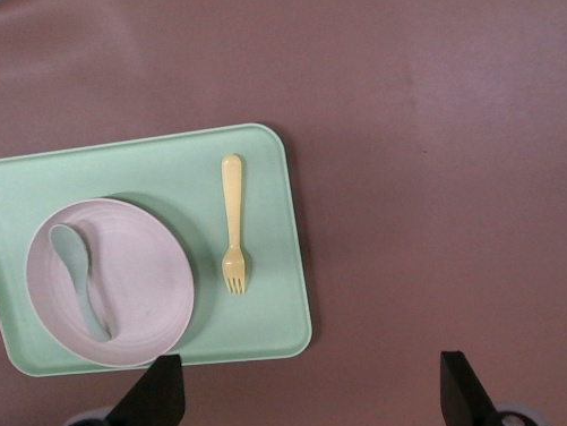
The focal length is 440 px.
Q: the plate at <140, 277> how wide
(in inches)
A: 7.5 inches
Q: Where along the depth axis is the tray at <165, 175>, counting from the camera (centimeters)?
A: 48.3 centimeters
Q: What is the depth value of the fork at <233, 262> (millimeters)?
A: 490 millimeters
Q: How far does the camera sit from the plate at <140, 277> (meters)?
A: 0.506 meters
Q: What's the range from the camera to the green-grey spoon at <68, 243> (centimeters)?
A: 50.1 centimeters
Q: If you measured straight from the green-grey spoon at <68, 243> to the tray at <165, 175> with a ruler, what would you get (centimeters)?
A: 14.4 centimeters
